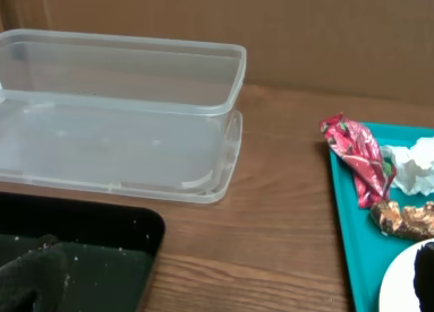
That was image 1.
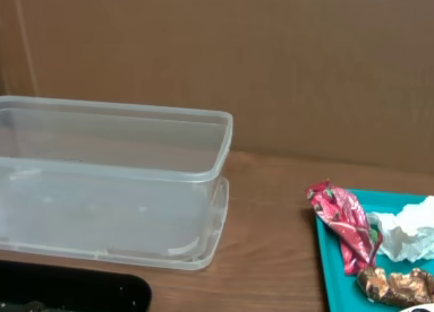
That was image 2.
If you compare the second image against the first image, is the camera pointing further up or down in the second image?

Up.

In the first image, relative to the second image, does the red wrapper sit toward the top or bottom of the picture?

Top.

